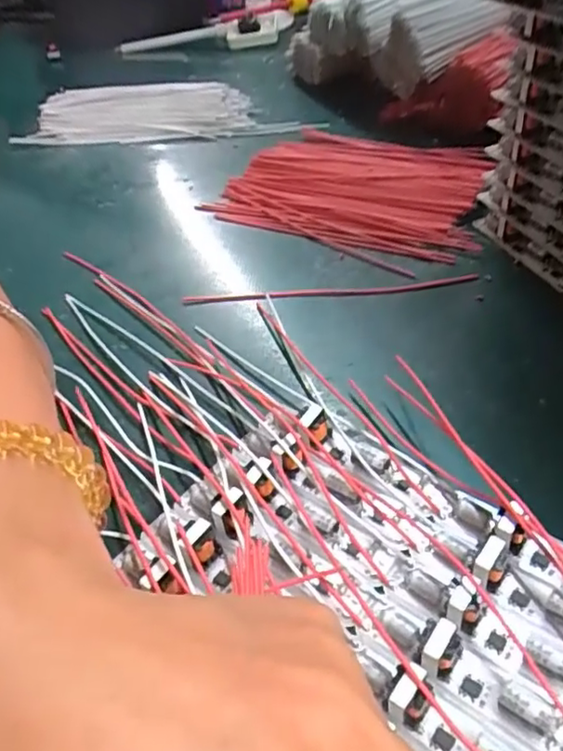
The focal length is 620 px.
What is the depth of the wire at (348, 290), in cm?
30.3
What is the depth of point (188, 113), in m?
0.492
